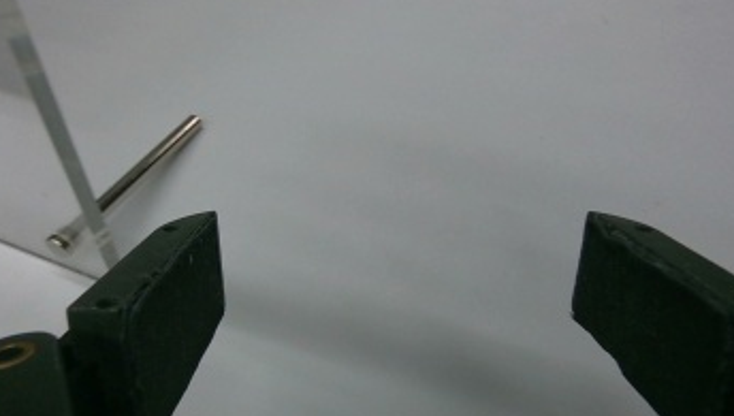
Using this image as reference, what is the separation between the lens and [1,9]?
8.74 inches

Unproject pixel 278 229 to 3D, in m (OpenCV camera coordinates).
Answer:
(-0.029, 0.007, 0.152)

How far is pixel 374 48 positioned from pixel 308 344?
0.137 metres

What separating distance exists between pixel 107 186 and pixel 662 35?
0.248 metres

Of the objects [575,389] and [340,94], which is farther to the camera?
[340,94]

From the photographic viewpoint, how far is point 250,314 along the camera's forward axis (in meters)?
0.136

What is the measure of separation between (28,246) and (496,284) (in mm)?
149

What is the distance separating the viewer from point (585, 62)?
204 mm

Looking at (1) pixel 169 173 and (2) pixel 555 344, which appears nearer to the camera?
(2) pixel 555 344

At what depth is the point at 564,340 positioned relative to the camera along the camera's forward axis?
133mm

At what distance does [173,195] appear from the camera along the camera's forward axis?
0.159 m

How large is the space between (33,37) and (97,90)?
2.20 inches

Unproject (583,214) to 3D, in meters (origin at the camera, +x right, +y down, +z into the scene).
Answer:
(0.074, 0.002, 0.158)

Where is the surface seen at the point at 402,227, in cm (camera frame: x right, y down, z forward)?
(1.2, 0.6, 15.4)

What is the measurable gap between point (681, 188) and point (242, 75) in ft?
0.573

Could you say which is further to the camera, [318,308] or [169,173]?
[169,173]

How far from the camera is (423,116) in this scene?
184 mm

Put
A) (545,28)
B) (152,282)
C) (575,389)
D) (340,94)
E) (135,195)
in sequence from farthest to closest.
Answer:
(545,28) → (340,94) → (135,195) → (575,389) → (152,282)

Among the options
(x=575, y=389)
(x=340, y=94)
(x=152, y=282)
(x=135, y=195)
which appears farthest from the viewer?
(x=340, y=94)

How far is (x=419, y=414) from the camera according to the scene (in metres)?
0.121

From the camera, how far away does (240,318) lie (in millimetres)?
135

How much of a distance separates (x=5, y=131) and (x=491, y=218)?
0.608 feet

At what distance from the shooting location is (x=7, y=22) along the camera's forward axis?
8.51 inches
